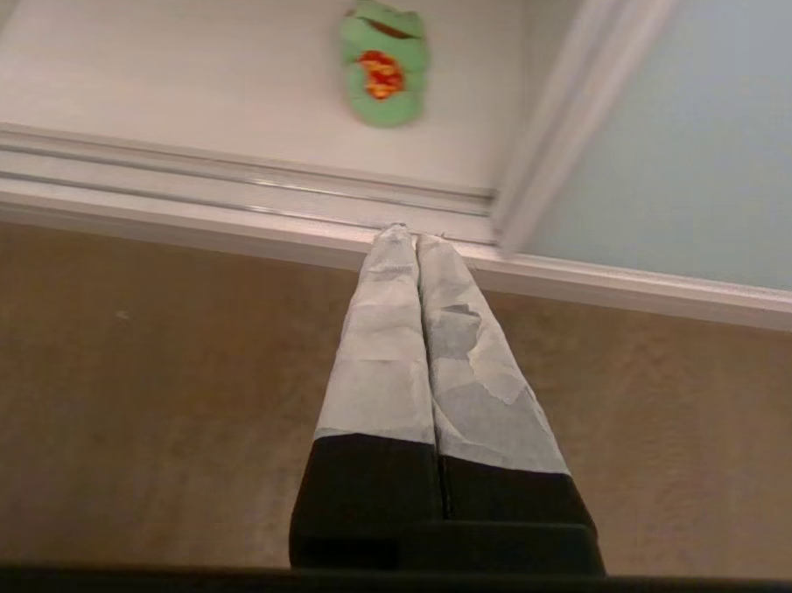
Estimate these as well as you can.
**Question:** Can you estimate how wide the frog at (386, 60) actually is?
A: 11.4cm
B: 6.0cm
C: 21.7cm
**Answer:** A

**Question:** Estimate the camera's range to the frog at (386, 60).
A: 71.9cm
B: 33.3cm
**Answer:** A

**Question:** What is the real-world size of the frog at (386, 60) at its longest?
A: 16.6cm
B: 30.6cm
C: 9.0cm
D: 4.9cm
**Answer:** A

